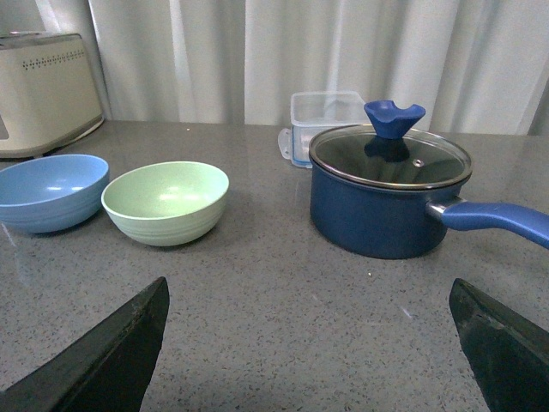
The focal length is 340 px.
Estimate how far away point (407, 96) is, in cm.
68.2
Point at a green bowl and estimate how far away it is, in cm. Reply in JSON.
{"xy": [165, 202], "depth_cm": 42.2}
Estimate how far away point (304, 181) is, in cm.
50.5
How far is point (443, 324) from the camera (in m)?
0.28
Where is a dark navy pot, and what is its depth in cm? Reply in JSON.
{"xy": [388, 192], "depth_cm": 30.2}
